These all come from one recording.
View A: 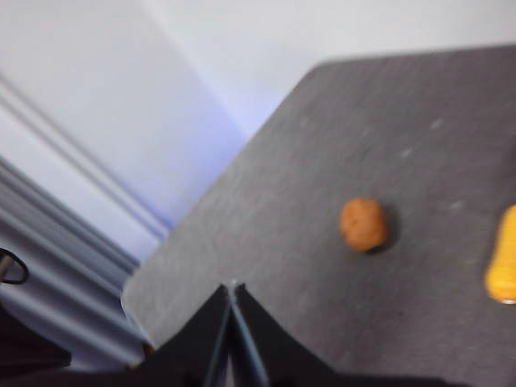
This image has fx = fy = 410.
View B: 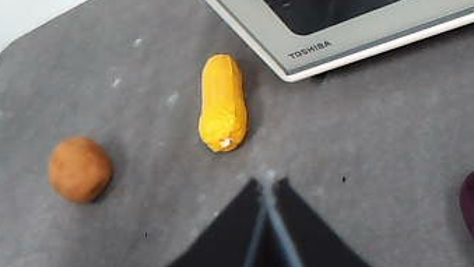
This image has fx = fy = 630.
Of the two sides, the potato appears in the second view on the left.
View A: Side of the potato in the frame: right.
